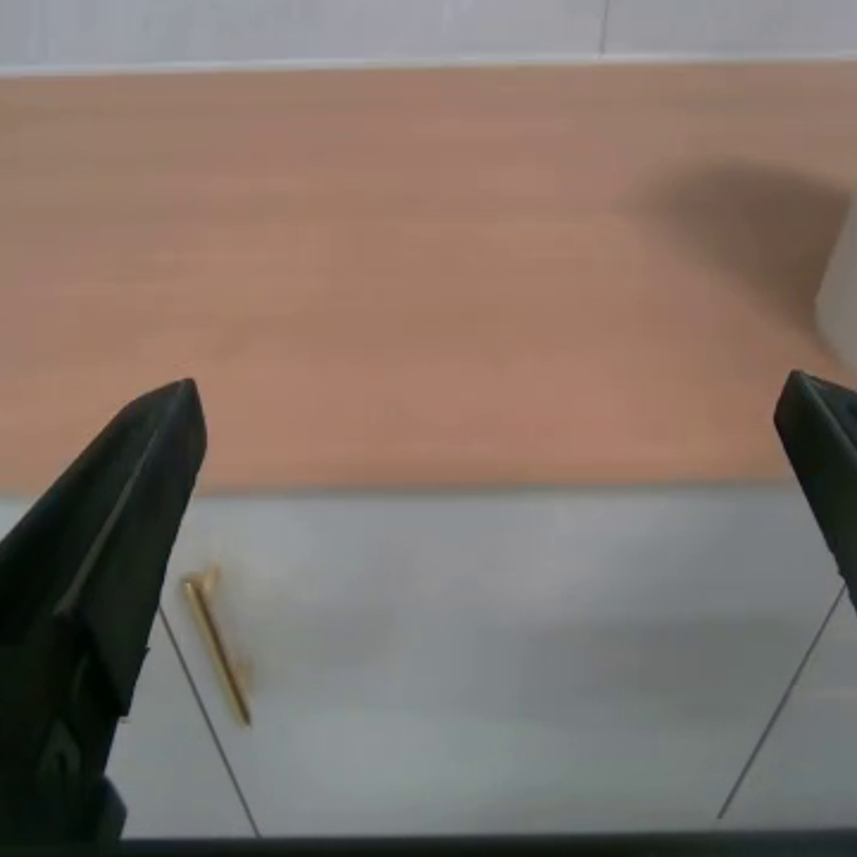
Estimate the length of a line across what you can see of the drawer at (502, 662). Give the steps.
Actual size ≈ 39.9 cm
Opposite edges: (188, 669), (802, 656)
Size in the image = √((802 - 188)² + (669 - 656)²) = 614 px
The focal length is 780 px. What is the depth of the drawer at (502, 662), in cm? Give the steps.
Distance = focal length × actual size / size in the image = 780 × 39.9 / 614 = 50.7 cm
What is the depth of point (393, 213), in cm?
54.4
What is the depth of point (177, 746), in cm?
57.6
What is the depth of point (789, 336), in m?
0.427
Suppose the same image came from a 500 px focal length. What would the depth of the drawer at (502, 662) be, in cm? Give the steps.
Distance = focal length × actual size / size in the image = 500 × 39.9 / 614 = 32.5 cm
